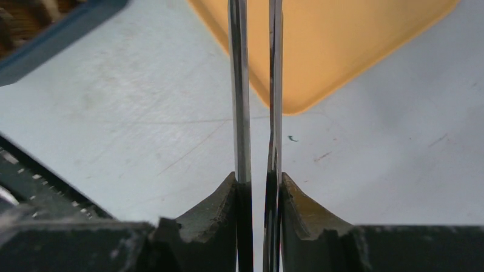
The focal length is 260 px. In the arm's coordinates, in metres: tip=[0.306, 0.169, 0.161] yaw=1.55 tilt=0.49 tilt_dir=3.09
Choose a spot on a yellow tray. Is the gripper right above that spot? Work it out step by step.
Yellow tray: pixel (343, 33)
Where the gripper would land: (256, 108)
Gap right in the image: about 0.087 m
Gap up in the image: about 0.077 m
Image right, in the arm's axes = (cos(yaw), sin(yaw)) = (cos(1.55), sin(1.55)) = (0.021, 1.000)
Image up, in the arm's axes = (-sin(yaw), cos(yaw)) = (-1.000, 0.021)
Move = gap right * image right + gap up * image up = 0.087 * (0.021, 1.000) + 0.077 * (-1.000, 0.021) = (-0.075, 0.089) m
New position = tip + move = (0.306, 0.169) + (-0.075, 0.089) = (0.231, 0.258) m
Distance to move = sqrt((-0.075)^2 + 0.089^2) = 0.116 m
Lined up (within 0.02 m)? 0.116 >= 0.02, so no
